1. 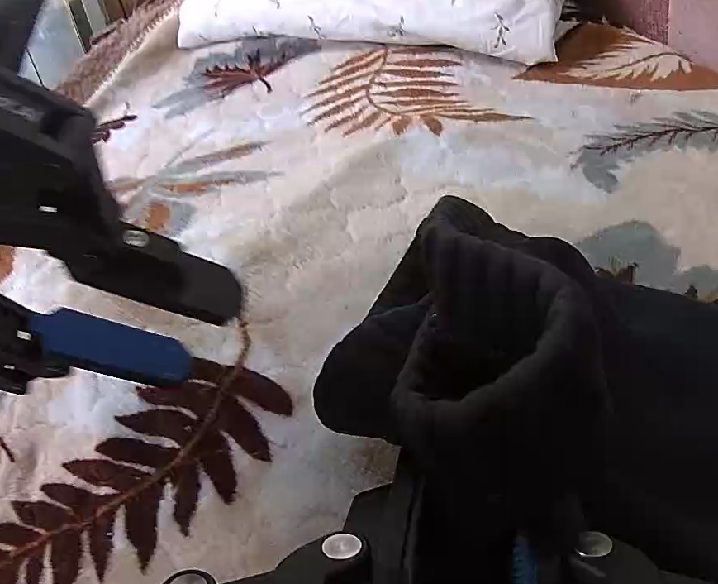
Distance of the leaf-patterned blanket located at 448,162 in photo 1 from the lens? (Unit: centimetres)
25.5
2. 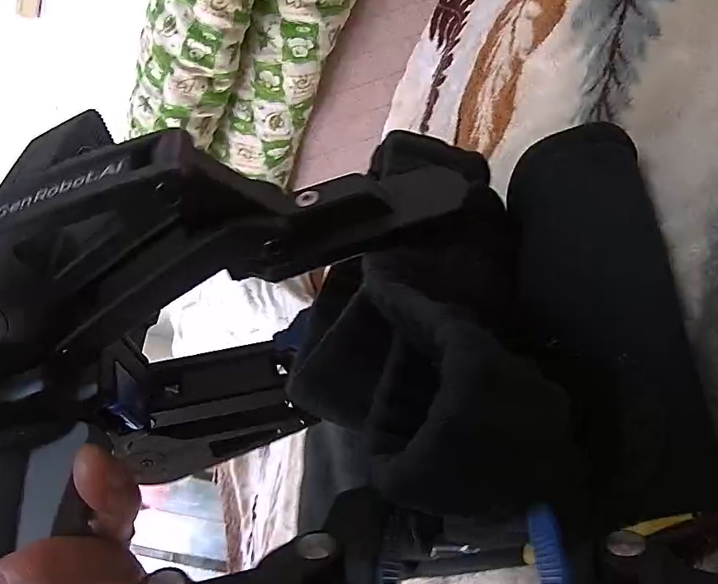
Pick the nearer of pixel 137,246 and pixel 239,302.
pixel 137,246
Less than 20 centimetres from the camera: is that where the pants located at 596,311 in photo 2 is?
yes
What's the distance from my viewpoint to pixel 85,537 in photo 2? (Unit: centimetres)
11.7
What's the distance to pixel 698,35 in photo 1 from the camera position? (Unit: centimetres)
30.7
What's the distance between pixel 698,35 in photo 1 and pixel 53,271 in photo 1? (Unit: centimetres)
49.2
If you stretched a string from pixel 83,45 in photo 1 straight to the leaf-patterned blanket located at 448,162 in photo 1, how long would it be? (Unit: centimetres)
92.3
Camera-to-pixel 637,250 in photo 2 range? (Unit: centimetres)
10.9
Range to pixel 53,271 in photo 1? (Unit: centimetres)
26.5
